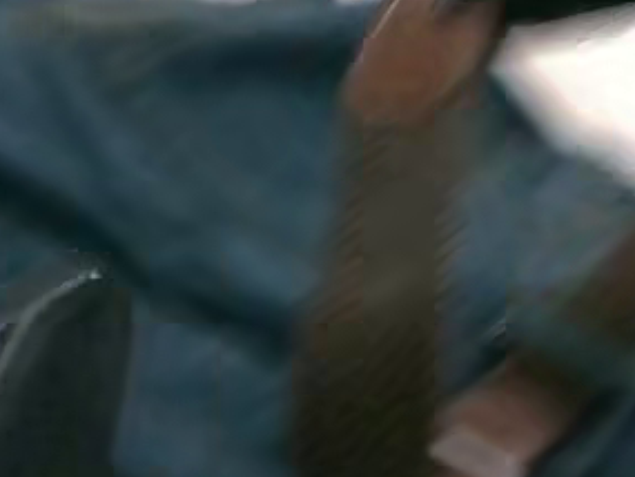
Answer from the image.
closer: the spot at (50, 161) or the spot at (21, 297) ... The spot at (21, 297)
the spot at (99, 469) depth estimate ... 8.9 cm
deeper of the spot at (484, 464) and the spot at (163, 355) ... The spot at (163, 355)
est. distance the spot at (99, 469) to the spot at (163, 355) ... 20.0 cm
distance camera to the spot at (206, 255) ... 32.4 cm
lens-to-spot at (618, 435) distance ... 26.8 cm
